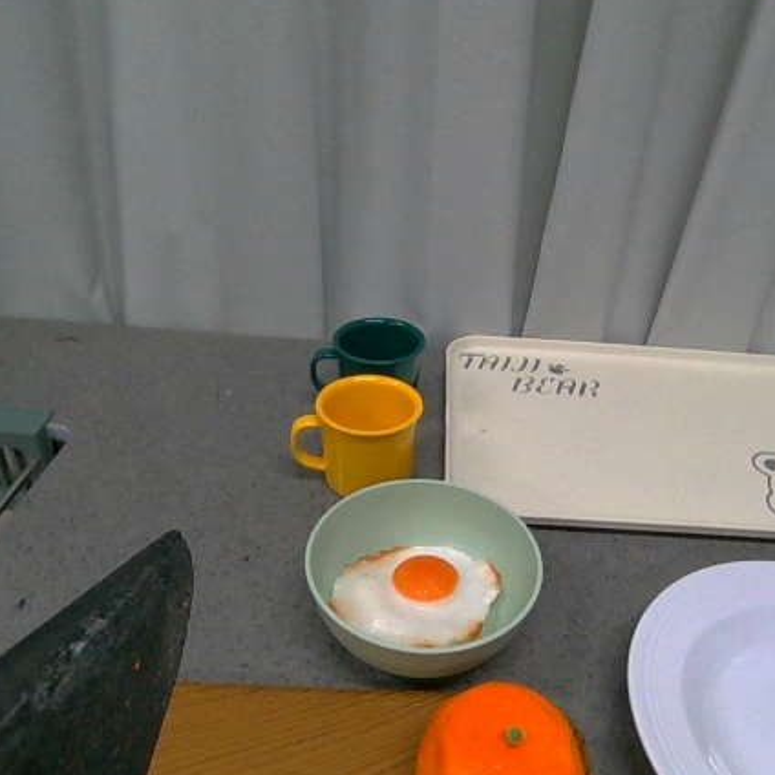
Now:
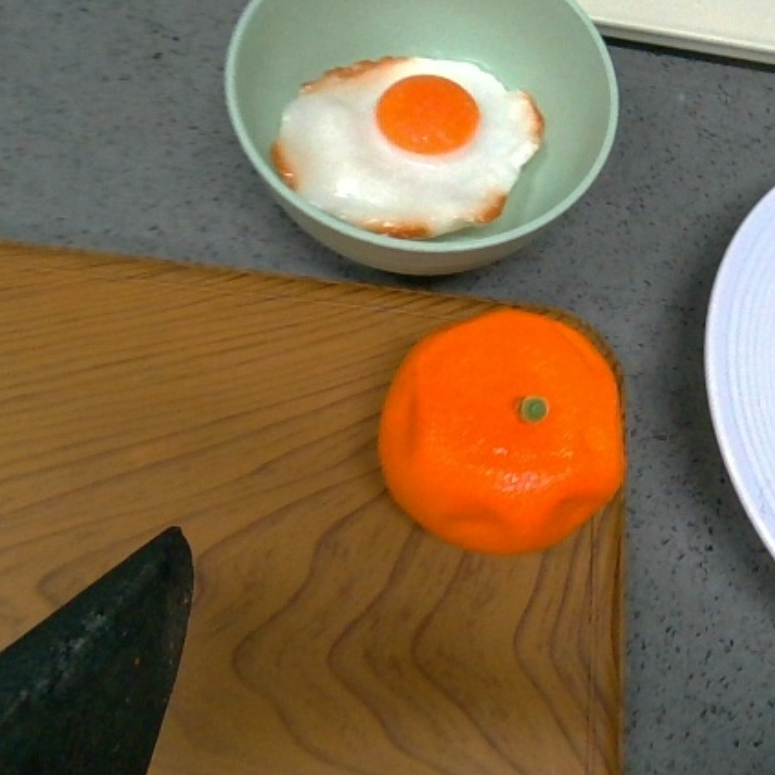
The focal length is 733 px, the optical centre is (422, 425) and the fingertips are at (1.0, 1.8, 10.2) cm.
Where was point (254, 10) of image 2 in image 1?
[320, 525]
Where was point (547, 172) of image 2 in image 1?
[506, 605]
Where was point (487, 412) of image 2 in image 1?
[486, 741]
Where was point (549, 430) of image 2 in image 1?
[528, 750]
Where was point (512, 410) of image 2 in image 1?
[502, 738]
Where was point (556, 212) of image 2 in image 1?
[513, 624]
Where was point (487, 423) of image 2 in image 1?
[487, 749]
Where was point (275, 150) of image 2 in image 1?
[331, 605]
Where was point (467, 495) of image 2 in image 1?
out of view
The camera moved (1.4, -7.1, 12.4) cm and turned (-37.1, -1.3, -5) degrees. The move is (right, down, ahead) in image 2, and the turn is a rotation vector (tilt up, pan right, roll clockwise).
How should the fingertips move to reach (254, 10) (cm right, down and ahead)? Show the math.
Match in image 1: (320, 525)
Lens distortion: small
Without the rotation = (320, 525) rotated by (37.1, 1.3, 5) degrees = (338, 4)
Parallax in x = 338 - 254 = 84 px
Pixels from centre = 338 - 422 = -84 px
Depth = (focal length × move right - pixels from centre × move ahead) / parallax = (733 × 1.4 - (-84) × 12.4) / 84 = (1026.2 - (-1041.6)) / 84 = 2067.8 / 84 = 24.6 cm
Right of the camera ≈ -5.7 cm
Down from the camera ≈ -14.1 cm
Offset = (right, down, depth) - fingertips = (-5.7, -14.1, 24.6) - (1.0, 1.8, 10.2) = (-6.7, -15.9, 14.4) cm
Would the fingertips close on that exact spot? no
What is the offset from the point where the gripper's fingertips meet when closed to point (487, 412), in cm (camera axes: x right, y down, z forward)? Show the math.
Match in image 1: (486, 741)
Lens distortion: small
Without the rotation = (486, 741) rotated by (37.1, 1.3, 5) degrees = (494, 251)
Parallax in y = 251 - 412 = -161 px
Pixels from centre = 251 - 425 = -174 px
Depth = (focal length × move down - pixels from centre × move ahead) / parallax = (733 × (-7.1) - (-174) × 12.4) / (-161) = (-5204.3 - (-2157.6)) / (-161) = -3046.7 / (-161) = 18.9 cm
Right of the camera = (x - centre x) × depth / focal length = (487 - 422) × 18.9 / 733 = 1.7 cm
Down from the camera = (y - centre y) × depth / focal length = (412 - 425) × 18.9 / 733 = -0.3 cm
Offset = (right, down, depth) - fingertips = (1.7, -0.3, 18.9) - (1.0, 1.8, 10.2) = (0.7, -2.1, 8.7) cm
Would the fingertips close on that exact spot? no
